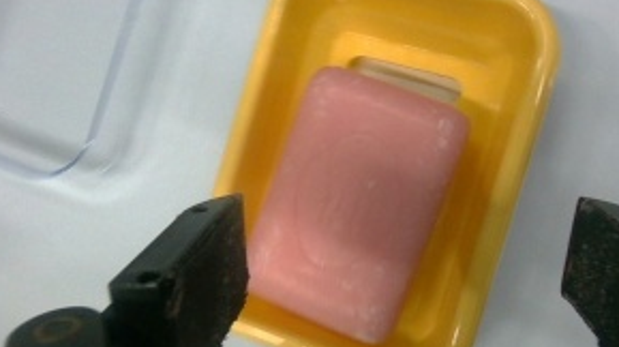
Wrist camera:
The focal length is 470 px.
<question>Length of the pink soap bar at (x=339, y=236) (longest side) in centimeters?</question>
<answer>close to 7.5 centimetres</answer>
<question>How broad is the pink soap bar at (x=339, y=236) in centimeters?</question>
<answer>5.0 centimetres</answer>
